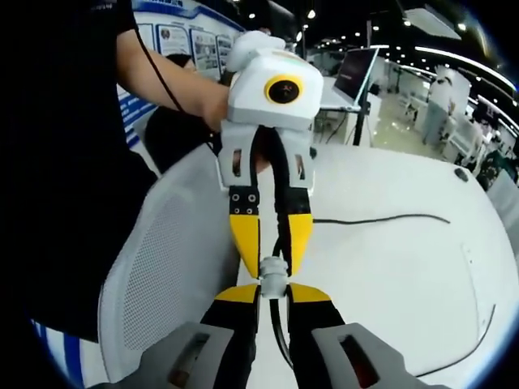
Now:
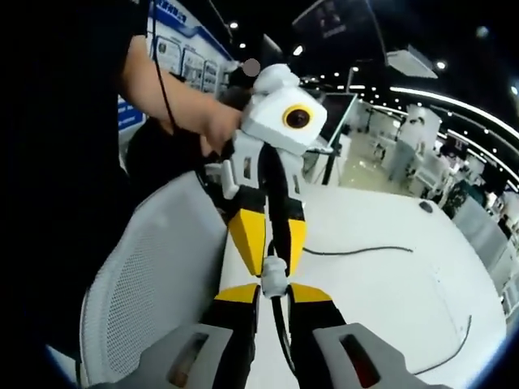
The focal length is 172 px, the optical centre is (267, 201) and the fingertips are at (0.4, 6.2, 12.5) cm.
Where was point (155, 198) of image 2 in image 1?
[167, 177]
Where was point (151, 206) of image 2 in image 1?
[163, 186]
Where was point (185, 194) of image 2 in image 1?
[198, 169]
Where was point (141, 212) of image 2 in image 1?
[153, 194]
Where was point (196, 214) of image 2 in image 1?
[214, 187]
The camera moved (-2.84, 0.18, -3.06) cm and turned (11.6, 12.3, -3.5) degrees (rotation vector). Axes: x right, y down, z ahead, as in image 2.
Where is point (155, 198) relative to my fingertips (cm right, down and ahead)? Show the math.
In image 1: (167, 177)
Lens distortion: too large to triangulate
Estimated depth: about 24.2 cm
Right of the camera: about -18.7 cm
Down from the camera: about -0.6 cm
Offset = (right, down, depth) - fingertips = (-18.7, -0.6, 24.2) - (0.4, 6.2, 12.5) = (-19.1, -6.8, 11.7) cm
Would the fingertips close on that exact spot? no
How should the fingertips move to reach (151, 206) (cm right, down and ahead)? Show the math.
In image 1: (163, 186)
Lens distortion: too large to triangulate
Estimated depth: about 23.2 cm
Right of the camera: about -18.8 cm
Down from the camera: about 0.8 cm
Offset = (right, down, depth) - fingertips = (-18.8, 0.8, 23.2) - (0.4, 6.2, 12.5) = (-19.2, -5.4, 10.7) cm
Would the fingertips close on that exact spot? no
